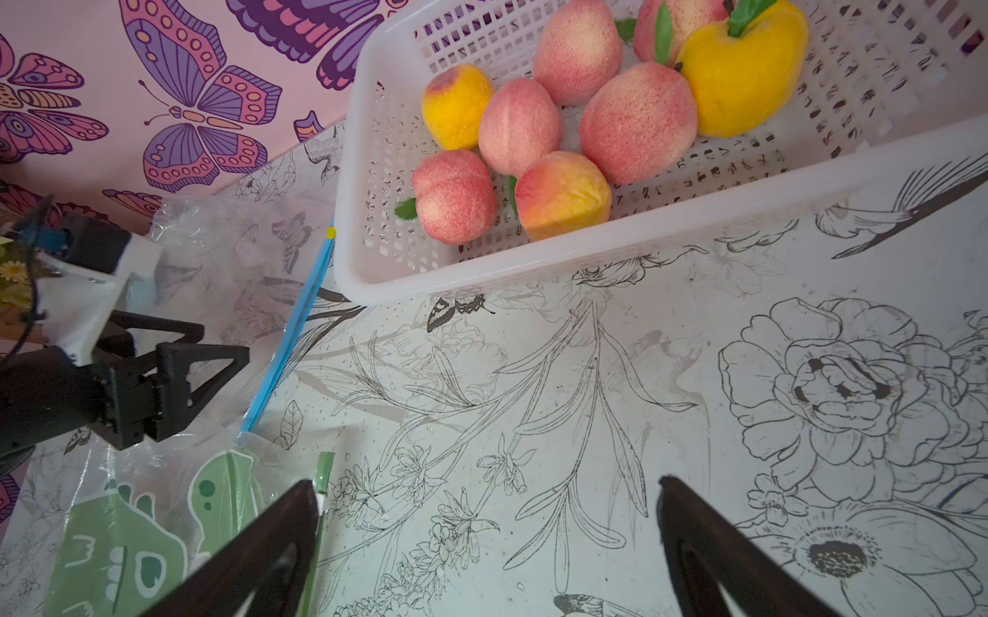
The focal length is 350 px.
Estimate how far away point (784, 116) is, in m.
0.249
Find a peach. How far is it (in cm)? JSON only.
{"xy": [639, 116], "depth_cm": 21.6}
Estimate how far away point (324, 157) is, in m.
0.473
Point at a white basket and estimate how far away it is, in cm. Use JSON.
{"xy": [893, 65], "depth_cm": 19.1}
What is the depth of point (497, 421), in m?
0.267
